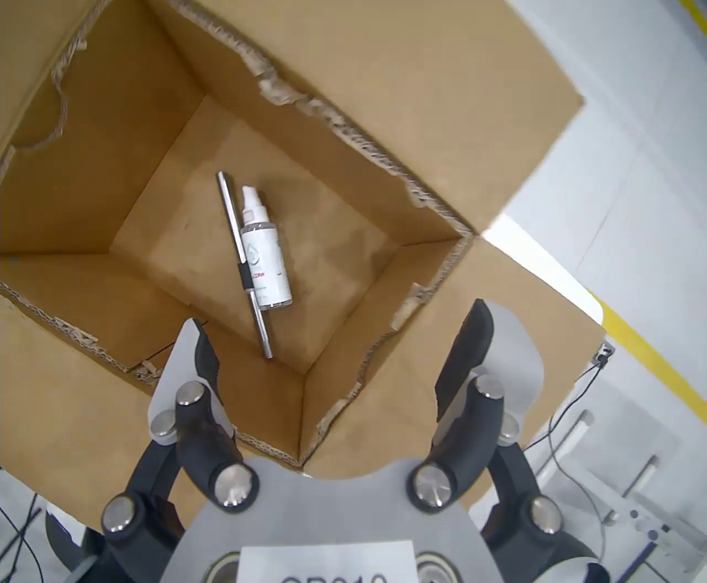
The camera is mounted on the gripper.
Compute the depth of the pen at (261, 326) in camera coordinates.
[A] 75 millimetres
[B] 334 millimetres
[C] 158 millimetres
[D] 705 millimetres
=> B
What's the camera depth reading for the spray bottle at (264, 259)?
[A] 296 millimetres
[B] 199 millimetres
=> A
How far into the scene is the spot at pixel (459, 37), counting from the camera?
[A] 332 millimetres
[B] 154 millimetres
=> B
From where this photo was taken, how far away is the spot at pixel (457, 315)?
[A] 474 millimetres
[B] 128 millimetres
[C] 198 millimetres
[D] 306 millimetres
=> C
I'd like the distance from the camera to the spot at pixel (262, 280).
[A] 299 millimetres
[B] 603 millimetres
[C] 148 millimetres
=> A
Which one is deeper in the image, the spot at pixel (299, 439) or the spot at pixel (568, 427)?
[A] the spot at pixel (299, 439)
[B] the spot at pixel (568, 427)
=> B
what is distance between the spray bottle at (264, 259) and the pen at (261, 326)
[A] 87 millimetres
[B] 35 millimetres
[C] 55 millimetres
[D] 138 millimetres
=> A
